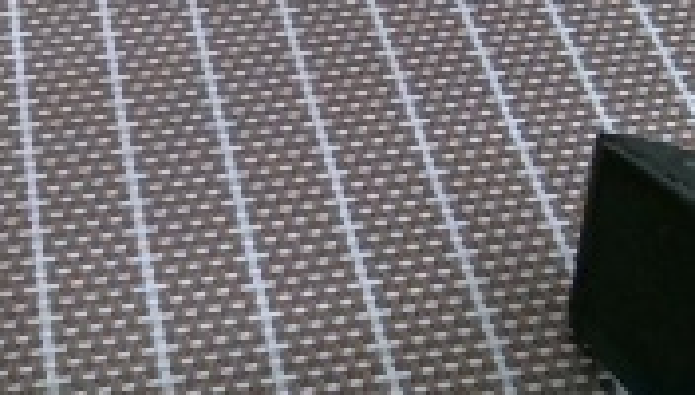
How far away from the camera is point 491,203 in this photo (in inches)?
4.52

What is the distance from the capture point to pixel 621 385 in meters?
0.107

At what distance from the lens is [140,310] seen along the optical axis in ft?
0.329

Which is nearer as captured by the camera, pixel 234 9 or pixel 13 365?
pixel 13 365

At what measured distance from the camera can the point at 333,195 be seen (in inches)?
4.38

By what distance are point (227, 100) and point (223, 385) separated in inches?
1.50

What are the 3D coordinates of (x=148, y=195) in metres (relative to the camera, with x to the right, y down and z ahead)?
(-0.025, 0.000, 0.107)

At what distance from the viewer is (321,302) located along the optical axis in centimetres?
10.5

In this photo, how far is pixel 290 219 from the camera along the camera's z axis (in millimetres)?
109

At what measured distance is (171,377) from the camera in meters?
0.098

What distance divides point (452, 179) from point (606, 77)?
29 millimetres

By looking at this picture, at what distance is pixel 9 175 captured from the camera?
104 mm

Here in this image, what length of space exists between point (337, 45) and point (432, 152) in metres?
0.020

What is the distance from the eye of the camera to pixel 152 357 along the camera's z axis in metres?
0.098

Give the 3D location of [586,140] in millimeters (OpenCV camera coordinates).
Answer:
(31, -8, 122)

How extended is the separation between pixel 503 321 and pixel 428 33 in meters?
0.042

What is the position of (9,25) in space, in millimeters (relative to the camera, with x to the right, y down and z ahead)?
(-47, -24, 114)

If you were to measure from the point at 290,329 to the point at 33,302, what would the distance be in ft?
0.100
